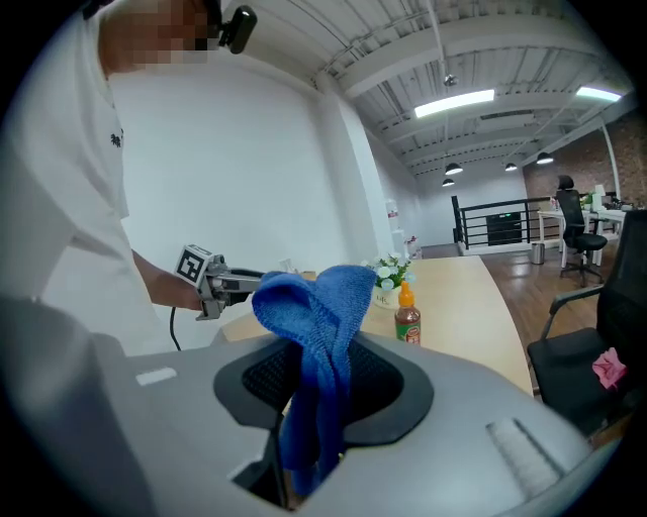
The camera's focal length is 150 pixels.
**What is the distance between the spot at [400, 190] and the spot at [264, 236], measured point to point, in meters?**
It's about 3.76 m.

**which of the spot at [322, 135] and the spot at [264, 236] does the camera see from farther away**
Farther: the spot at [322, 135]

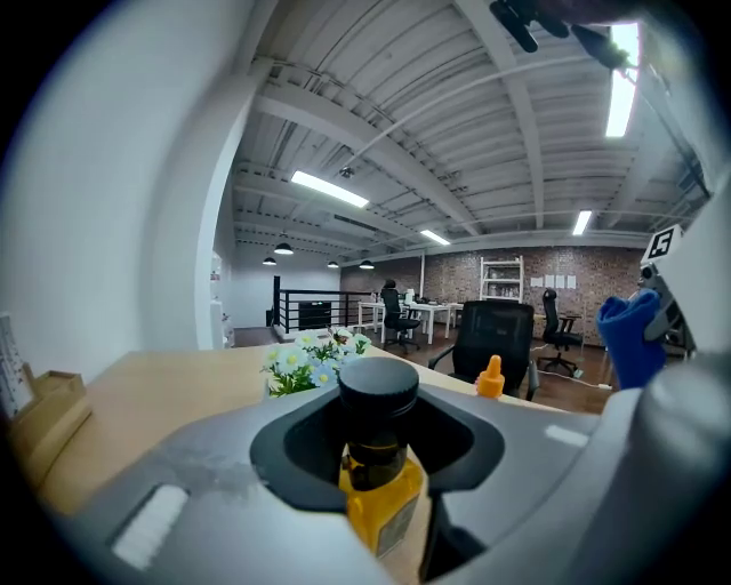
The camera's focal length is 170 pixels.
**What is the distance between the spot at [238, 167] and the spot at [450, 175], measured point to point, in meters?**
It's about 3.48 m.

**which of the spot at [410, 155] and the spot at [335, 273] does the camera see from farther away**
Farther: the spot at [335, 273]

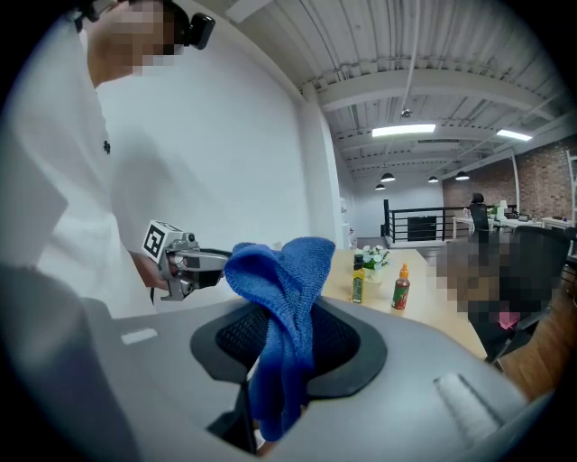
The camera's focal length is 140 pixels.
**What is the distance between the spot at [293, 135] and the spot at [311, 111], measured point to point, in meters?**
It's about 0.56 m.

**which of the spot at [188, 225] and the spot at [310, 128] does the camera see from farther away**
Farther: the spot at [310, 128]

